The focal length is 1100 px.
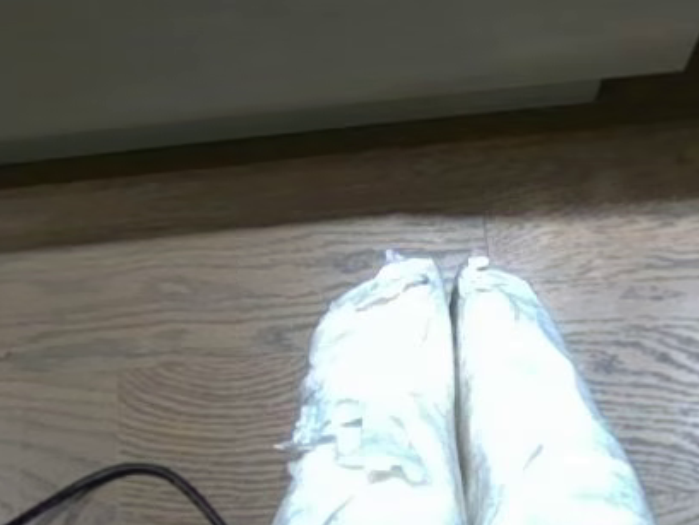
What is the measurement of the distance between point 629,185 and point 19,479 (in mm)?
545

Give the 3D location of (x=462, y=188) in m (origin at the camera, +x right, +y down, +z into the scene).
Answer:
(0.092, -0.059, 0.914)

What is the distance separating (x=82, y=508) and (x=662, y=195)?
52.7 centimetres

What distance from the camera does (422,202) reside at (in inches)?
35.94

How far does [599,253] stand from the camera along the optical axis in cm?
88.7

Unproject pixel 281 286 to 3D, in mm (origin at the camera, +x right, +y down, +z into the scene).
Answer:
(-56, 21, 900)

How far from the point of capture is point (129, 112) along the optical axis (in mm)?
821

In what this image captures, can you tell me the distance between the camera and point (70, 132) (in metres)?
0.841

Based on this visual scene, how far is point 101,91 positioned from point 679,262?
1.515ft

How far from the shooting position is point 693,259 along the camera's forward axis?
0.879 metres

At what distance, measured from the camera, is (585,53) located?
0.788 metres

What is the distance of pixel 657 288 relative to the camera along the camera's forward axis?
874mm

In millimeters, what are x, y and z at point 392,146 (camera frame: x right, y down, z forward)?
(35, -95, 928)

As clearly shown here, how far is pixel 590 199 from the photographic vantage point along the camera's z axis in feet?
2.960

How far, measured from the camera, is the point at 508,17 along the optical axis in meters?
0.731

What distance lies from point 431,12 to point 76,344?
1.308 feet

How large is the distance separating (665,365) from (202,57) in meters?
0.419
